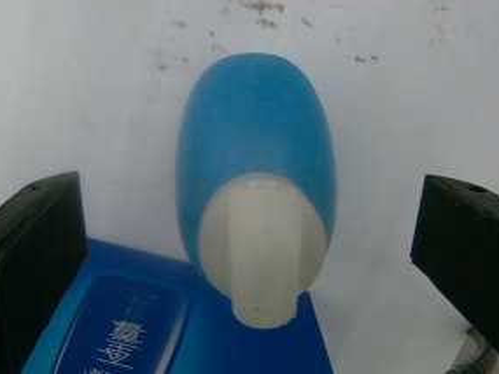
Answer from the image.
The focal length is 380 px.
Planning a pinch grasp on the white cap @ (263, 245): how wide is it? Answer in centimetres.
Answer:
3.2 centimetres wide.
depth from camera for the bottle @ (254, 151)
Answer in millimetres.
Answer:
The depth is 107 millimetres.
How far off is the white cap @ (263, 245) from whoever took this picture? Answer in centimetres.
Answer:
9.0 centimetres, roughly.
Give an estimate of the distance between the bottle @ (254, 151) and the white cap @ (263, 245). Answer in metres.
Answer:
It's about 0.029 metres.
